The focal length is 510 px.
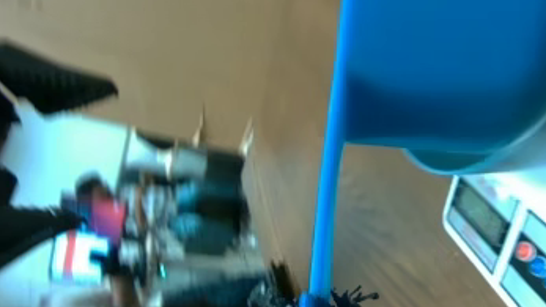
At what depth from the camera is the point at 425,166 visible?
0.838ft

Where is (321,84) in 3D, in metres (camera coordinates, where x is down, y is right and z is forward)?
(-0.104, 0.075, 0.760)

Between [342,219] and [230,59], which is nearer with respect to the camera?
[342,219]

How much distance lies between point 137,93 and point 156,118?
2.61 inches

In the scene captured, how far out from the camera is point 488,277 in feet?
1.056

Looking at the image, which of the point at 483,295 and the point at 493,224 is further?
the point at 483,295

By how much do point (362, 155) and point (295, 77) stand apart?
367mm

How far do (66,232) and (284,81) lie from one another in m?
0.702

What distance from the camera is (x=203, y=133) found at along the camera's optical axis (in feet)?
3.687

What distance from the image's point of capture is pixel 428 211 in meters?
0.427

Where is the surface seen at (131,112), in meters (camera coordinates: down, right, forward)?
(-0.084, -0.282, 1.069)

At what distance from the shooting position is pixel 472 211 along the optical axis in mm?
345

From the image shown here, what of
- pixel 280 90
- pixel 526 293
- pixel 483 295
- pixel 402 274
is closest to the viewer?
pixel 526 293

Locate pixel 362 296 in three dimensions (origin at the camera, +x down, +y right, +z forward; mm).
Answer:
(144, 91, 510)

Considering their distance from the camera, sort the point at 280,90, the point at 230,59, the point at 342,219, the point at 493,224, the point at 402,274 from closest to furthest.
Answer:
the point at 493,224 → the point at 402,274 → the point at 342,219 → the point at 280,90 → the point at 230,59

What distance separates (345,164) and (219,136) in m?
0.560

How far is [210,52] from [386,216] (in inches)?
25.66

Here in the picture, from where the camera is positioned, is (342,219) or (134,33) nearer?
(342,219)

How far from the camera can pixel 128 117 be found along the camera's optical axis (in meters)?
1.071

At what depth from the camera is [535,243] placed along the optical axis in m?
0.281

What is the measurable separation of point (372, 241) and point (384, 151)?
0.093 metres

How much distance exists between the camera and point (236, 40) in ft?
3.419

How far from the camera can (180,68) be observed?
1.046m
